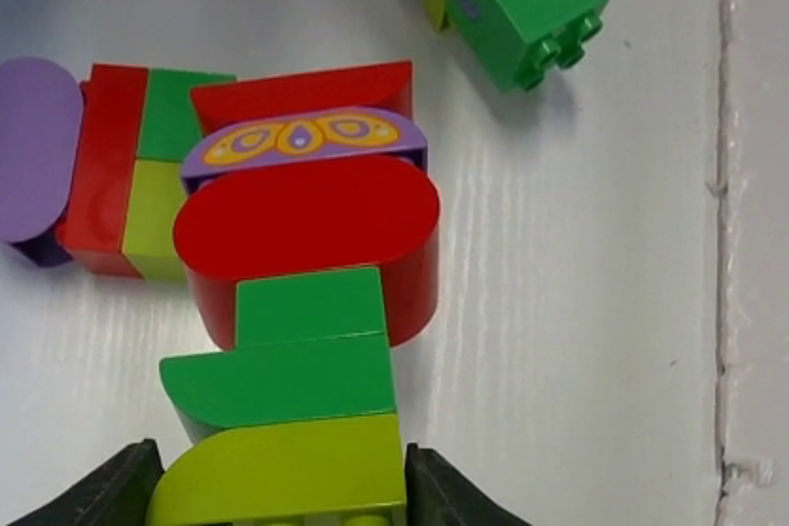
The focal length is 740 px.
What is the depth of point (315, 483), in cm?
13.1
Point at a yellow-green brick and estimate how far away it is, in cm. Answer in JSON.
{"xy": [271, 490], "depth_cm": 13.1}
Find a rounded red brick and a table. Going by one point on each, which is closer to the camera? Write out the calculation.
Rounded red brick: at (309, 258), depth ≈ 16.4 cm
Table: at (612, 394), depth ≈ 25.2 cm
Compare the depths: 16.4 < 25.2
Closer: rounded red brick
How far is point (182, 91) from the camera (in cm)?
23.9
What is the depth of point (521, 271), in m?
0.259
